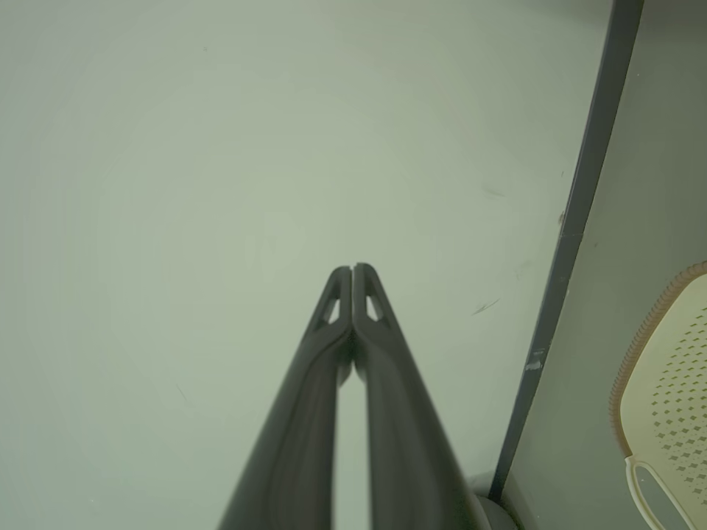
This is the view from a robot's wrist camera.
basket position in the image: 704,368
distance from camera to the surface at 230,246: 22 in
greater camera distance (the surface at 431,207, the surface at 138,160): The surface at 431,207
